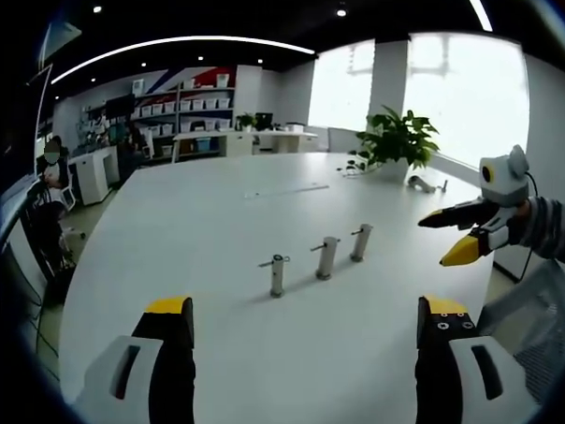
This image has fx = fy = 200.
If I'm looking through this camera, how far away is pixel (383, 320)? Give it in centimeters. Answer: Its depth is about 20.3cm.
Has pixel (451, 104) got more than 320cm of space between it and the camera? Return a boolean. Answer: False
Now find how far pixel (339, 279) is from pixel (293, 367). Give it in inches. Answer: My estimate is 6.1in.
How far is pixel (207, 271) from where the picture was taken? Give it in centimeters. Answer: 27.6cm or so.
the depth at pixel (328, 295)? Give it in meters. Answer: I'd say 0.248m.
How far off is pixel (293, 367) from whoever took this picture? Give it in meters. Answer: Approximately 0.155m.
